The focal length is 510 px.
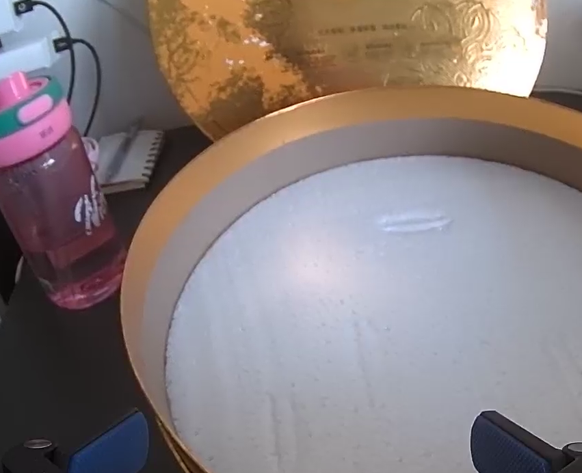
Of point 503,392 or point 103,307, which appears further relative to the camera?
point 103,307

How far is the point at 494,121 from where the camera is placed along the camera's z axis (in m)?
0.392

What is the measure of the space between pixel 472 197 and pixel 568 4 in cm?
34.7

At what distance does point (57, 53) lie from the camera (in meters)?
0.435

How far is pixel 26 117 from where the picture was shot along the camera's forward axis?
0.270 metres

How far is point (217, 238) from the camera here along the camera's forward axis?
37.4 centimetres

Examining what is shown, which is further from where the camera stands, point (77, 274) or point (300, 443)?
point (77, 274)

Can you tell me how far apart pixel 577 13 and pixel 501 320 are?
46.1 cm

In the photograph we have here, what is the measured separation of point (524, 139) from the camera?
1.267ft

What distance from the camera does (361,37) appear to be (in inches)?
16.44

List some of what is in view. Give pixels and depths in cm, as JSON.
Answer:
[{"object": "gold box", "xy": [436, 104], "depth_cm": 40.2}, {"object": "white foam liner", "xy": [402, 312], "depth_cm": 29.9}]

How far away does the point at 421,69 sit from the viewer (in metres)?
0.426

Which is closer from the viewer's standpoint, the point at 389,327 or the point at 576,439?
the point at 576,439

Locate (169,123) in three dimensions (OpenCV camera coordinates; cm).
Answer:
(-14.1, -13.4, 57.7)

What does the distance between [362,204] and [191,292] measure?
14.4cm

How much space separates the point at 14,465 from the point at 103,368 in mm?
248

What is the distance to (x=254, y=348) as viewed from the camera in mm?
291

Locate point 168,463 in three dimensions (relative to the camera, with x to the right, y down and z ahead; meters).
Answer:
(-0.068, 0.123, 0.255)
